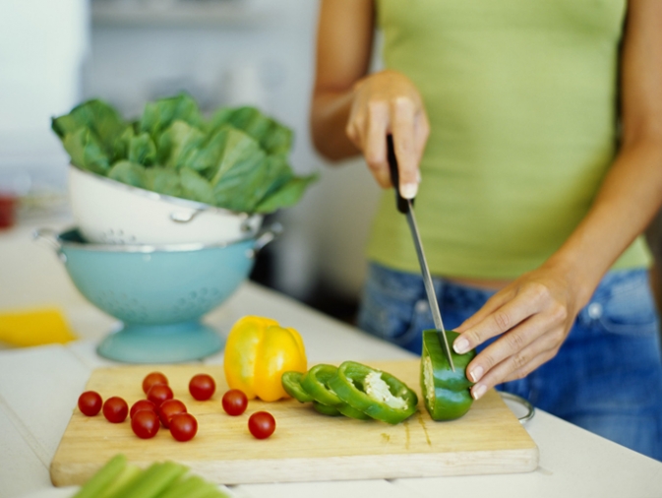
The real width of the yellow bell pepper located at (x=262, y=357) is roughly 8.3 centimeters.
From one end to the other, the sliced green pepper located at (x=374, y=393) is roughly 8.3 centimeters.
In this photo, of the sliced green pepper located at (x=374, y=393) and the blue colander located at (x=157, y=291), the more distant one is the blue colander.
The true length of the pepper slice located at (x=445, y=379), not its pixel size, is 8.5 centimeters.
